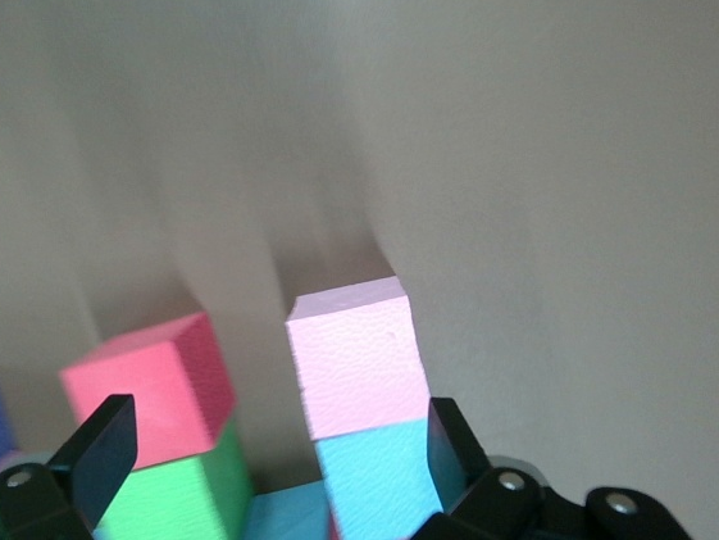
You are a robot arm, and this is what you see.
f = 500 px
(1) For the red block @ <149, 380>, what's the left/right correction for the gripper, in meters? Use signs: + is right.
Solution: -0.072
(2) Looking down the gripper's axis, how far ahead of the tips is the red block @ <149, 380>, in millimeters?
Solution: 83
